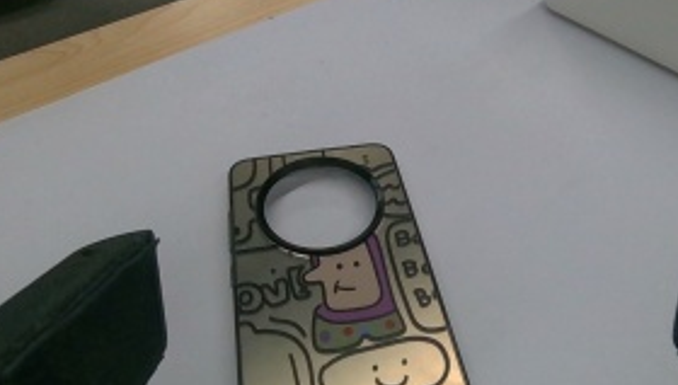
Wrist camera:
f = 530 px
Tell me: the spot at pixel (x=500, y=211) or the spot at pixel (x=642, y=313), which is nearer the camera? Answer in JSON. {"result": "spot at pixel (x=642, y=313)"}
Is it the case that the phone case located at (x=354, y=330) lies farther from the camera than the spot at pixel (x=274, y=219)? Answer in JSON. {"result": false}
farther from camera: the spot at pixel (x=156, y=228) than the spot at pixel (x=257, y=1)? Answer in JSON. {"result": false}
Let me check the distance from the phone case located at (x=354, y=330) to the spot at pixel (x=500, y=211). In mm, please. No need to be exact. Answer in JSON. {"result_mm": 96}
